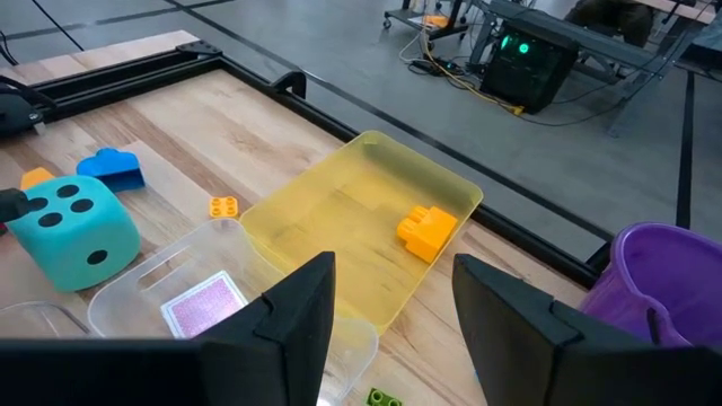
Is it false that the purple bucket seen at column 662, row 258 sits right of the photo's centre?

No.

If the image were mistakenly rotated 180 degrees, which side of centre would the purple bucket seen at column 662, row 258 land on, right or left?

Left.

